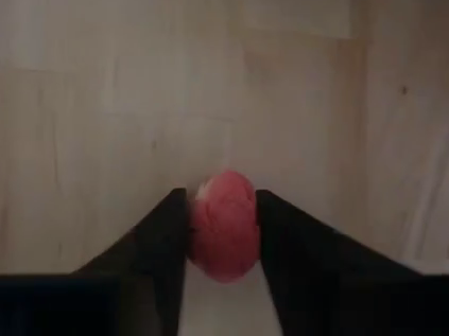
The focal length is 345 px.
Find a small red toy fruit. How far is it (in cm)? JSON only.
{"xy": [221, 226], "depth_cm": 9.2}
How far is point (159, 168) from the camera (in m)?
0.114
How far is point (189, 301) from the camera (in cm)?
11.2
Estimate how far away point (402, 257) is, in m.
0.125
